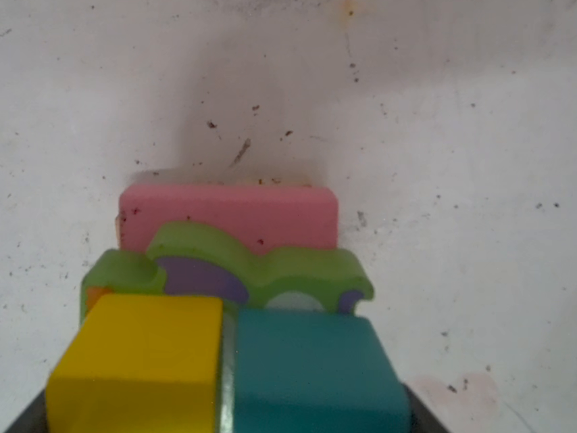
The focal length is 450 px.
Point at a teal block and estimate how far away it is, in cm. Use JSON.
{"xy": [319, 412], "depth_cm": 7.7}
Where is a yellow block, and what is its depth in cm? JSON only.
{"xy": [135, 375], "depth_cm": 8.0}
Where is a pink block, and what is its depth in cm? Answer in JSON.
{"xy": [269, 218], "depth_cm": 12.3}
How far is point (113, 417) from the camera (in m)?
0.078
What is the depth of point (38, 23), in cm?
16.3
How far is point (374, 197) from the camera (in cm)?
16.5
